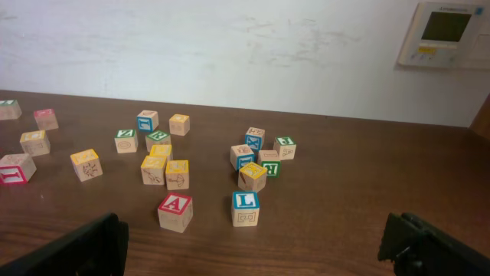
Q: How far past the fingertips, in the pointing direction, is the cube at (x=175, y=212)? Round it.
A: 15 cm
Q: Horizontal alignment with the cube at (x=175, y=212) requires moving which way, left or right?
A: Left
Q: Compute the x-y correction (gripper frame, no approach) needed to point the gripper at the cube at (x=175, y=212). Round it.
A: 8 cm to the left, 12 cm down
